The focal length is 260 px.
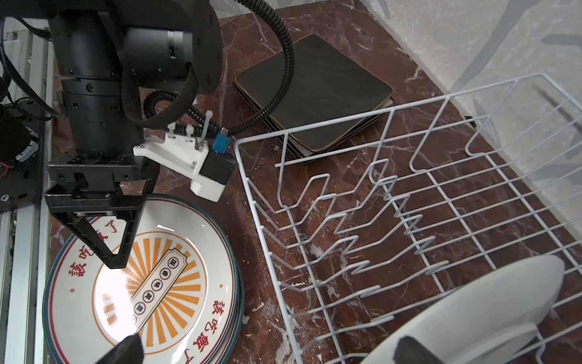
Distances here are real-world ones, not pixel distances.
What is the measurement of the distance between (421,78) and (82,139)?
23.39 inches

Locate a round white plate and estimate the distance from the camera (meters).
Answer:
(463, 327), 0.165 meters

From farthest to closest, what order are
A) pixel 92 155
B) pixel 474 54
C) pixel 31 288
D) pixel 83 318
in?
pixel 474 54 → pixel 31 288 → pixel 83 318 → pixel 92 155

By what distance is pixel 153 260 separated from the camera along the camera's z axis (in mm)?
293

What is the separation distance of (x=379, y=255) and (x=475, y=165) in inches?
9.63

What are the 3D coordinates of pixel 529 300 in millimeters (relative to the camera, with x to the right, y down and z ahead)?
(151, 72, 175)

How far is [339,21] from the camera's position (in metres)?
0.646

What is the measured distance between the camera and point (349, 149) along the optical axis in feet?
1.429

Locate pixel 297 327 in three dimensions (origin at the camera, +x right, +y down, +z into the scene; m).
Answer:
(0.007, 0.165, 0.300)

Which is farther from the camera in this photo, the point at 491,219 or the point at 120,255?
the point at 491,219

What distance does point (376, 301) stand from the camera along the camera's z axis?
1.075 feet

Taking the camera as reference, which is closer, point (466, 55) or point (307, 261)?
point (307, 261)

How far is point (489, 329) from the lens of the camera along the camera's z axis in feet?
0.559

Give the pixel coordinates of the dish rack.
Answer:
[393,108]

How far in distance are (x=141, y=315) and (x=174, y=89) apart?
234 millimetres

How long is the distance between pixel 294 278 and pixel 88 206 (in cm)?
24.0

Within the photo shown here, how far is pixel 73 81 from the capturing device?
0.182m

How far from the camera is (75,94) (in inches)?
7.27

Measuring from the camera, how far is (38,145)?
0.360 meters
